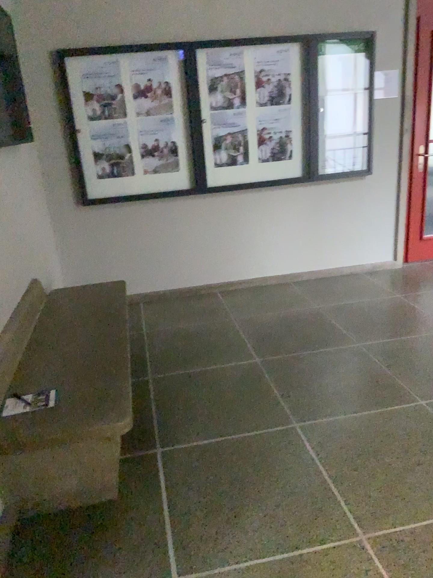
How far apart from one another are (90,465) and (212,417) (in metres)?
0.74

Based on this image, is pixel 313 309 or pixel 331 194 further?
pixel 331 194

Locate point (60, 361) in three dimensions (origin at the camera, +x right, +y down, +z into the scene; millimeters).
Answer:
(-709, 360, 2205)

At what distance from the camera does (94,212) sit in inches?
153

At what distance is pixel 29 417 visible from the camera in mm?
1746

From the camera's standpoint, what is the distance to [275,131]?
3979mm

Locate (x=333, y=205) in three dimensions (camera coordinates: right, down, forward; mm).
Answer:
(1054, -687, 4289)

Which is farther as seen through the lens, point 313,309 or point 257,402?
point 313,309

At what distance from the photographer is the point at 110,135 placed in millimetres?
3734

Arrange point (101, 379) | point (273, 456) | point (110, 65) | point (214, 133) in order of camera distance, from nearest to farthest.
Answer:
point (101, 379)
point (273, 456)
point (110, 65)
point (214, 133)

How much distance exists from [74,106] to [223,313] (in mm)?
1936

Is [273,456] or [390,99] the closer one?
[273,456]

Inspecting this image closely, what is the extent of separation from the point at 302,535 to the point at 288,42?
347 centimetres

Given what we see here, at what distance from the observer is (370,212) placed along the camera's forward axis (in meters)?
4.36

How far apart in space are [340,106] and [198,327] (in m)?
2.19

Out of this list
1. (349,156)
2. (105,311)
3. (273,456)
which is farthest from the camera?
(349,156)

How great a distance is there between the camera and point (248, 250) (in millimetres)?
4258

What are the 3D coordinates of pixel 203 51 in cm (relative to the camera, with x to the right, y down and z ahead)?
(-10, -176, 367)

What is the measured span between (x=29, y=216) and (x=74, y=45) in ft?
4.65

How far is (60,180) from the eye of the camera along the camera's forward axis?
378 centimetres

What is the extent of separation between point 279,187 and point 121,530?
9.96 ft

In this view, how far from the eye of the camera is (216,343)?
130 inches

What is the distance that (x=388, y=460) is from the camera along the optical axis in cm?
208
